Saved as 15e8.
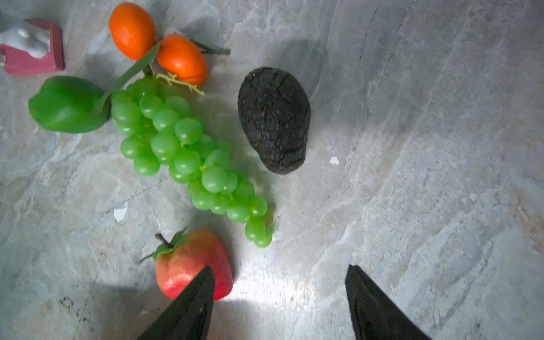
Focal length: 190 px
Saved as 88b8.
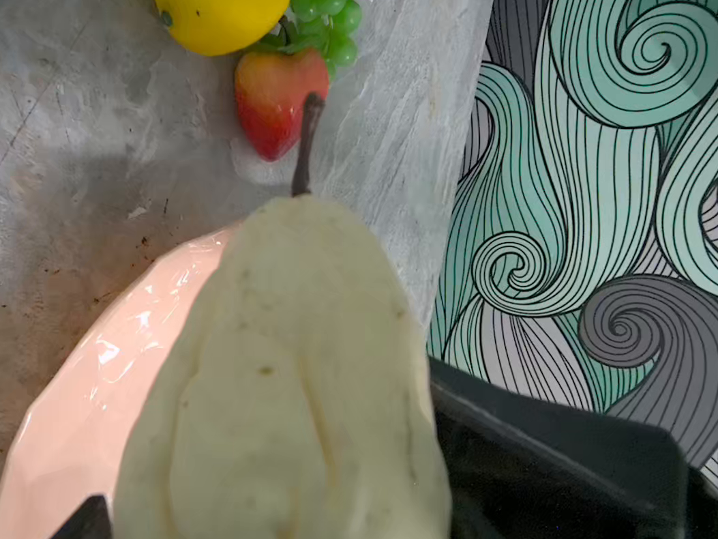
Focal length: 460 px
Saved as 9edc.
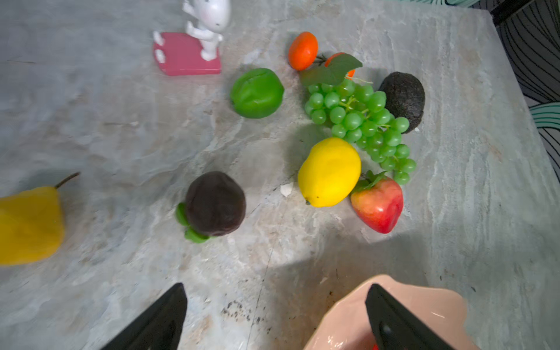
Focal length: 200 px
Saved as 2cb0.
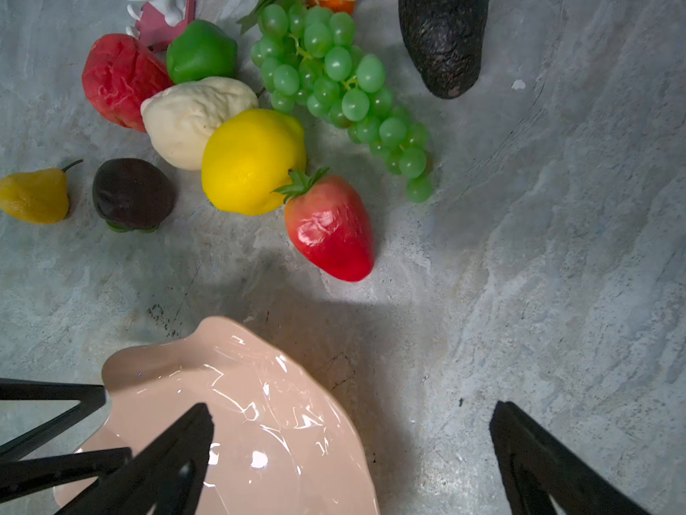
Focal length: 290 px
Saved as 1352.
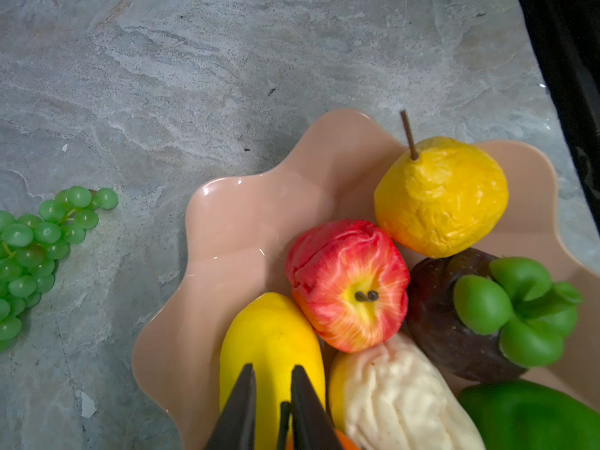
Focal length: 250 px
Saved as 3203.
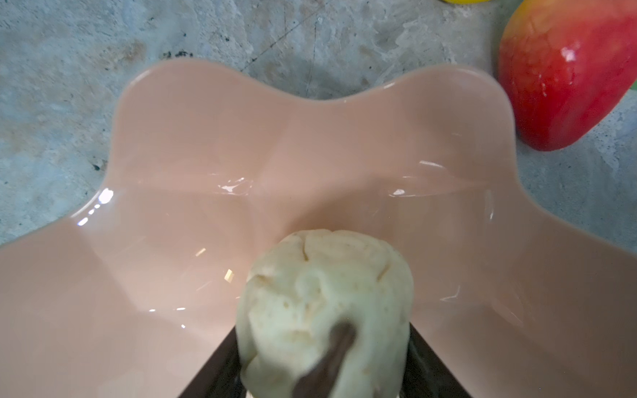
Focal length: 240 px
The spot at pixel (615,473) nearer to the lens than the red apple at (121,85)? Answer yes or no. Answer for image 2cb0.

Yes

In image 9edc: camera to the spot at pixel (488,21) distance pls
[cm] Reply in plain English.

From where the picture was taken, the spot at pixel (488,21) is about 43.8 cm away.

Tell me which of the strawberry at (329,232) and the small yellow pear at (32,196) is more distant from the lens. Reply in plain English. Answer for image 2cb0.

Seen from the camera, of the strawberry at (329,232) and the small yellow pear at (32,196) the further one is the small yellow pear.

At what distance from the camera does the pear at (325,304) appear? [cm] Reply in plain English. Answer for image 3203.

The camera is separated from the pear at (325,304) by 6.5 cm.

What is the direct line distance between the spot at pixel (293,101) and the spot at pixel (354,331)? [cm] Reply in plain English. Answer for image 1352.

Measured point to point, the spot at pixel (293,101) and the spot at pixel (354,331) are 19.6 cm apart.

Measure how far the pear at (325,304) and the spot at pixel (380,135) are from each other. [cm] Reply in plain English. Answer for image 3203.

The segment joining the pear at (325,304) and the spot at pixel (380,135) has a length of 6.0 cm.

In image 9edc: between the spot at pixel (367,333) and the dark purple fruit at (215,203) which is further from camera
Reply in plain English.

Seen from the camera, of the spot at pixel (367,333) and the dark purple fruit at (215,203) the further one is the spot at pixel (367,333).

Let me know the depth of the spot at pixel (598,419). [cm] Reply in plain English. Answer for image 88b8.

The spot at pixel (598,419) lies at roughly 12.0 cm from the camera.

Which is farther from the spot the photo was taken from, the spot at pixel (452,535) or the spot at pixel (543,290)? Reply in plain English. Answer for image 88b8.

Ranking the spot at pixel (452,535) and the spot at pixel (543,290) by depth, the farther comes out as the spot at pixel (543,290).

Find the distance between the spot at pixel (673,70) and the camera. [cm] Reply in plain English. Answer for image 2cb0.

From where the picture was taken, the spot at pixel (673,70) is about 17.2 cm away.

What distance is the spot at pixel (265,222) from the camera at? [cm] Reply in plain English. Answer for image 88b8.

Measured from the camera, the spot at pixel (265,222) is 8.0 cm away.

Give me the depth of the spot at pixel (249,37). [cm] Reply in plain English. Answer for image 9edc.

From where the picture was taken, the spot at pixel (249,37) is about 28.3 cm away.

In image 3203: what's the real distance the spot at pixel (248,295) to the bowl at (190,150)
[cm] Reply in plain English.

The 3D distance between the spot at pixel (248,295) and the bowl at (190,150) comes to 5.2 cm.

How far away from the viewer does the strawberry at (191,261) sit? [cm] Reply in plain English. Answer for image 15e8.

The strawberry at (191,261) appears at a camera distance of 15.9 cm.

